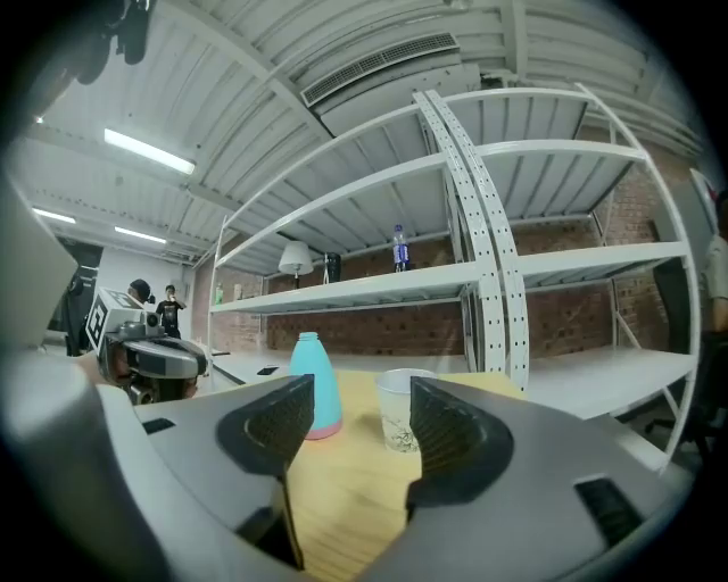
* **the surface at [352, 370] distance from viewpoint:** 86.1 cm.
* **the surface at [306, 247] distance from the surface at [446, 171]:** 84.4 cm.
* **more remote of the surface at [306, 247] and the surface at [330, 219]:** The surface at [306, 247].
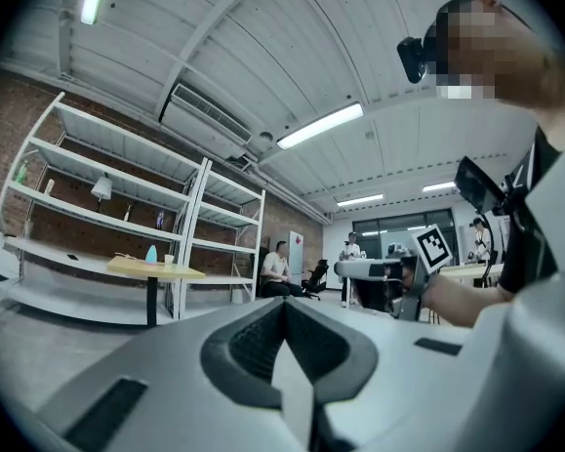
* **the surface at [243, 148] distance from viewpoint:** 218.2 cm.
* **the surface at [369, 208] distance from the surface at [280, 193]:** 323.4 cm.
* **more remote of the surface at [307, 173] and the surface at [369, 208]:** The surface at [369, 208].
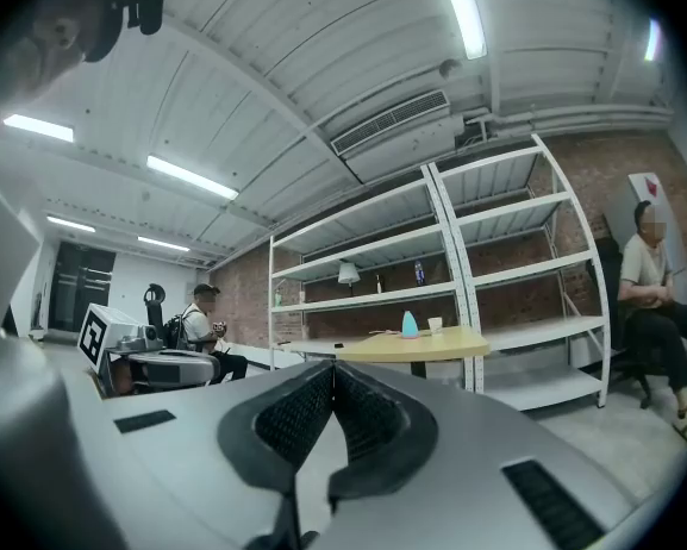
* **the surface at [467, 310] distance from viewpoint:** 99.2 cm.
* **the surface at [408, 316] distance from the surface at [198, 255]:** 560.4 cm.
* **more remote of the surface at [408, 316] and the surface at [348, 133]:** The surface at [348, 133].
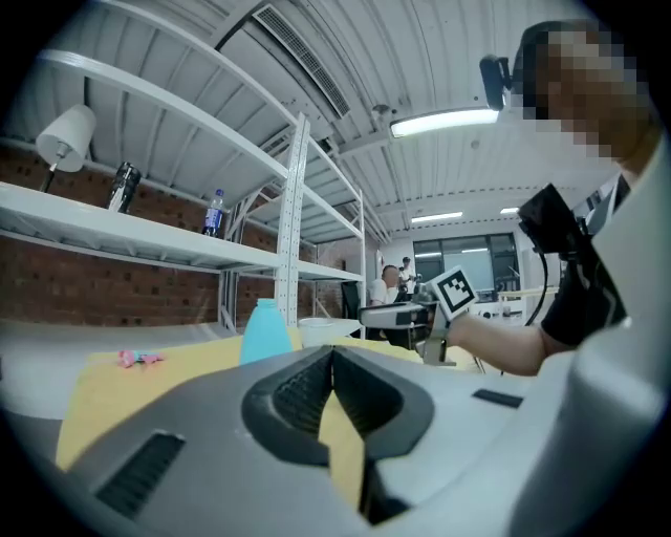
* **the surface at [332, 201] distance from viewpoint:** 161.2 cm.
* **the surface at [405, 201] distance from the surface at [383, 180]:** 77.4 cm.
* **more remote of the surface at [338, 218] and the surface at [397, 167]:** The surface at [397, 167].
